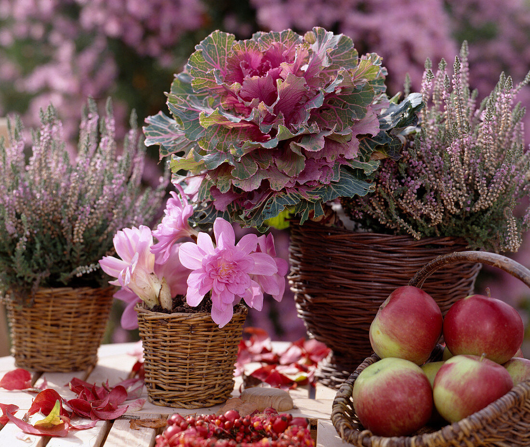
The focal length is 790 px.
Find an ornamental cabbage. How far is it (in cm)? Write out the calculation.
Pixel: (275, 125)
Edge pixels: (146, 144), (409, 101)
Apparent size = sqrt((409 - 146)**2 + (144 - 101)**2) = 266 px
True size ~ 27.7 cm
Distance from the camera = focal length * true size / apparent size = 790 * 27.7 / 266 = 82.3 cm
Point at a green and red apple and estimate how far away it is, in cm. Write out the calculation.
Pixel: (392, 397)
Edge pixels: (353, 384), (432, 411)
Apparent size = sqrt((432 - 353)**2 + (411 - 384)**2) = 83 px
True size ~ 7.5 cm
Distance from the camera = focal length * true size / apparent size = 790 * 7.5 / 83 = 71.4 cm
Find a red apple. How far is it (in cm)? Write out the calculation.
Pixel: (468, 386)
Edge pixels: (434, 400), (505, 370)
Apparent size = sqrt((505 - 434)**2 + (400 - 370)**2) = 77 px
True size ~ 6.8 cm
Distance from the camera = focal length * true size / apparent size = 790 * 6.8 / 77 = 69.8 cm
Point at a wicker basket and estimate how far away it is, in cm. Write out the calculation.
Pixel: (361, 285)
Edge pixels: (297, 307), (464, 248)
Apparent size = sqrt((464 - 297)**2 + (307 - 248)**2) = 177 px
True size ~ 19.7 cm
Distance from the camera = focal length * true size / apparent size = 790 * 19.7 / 177 = 87.9 cm
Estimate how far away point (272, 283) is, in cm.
84.9
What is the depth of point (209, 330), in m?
0.841
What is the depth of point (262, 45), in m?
0.845
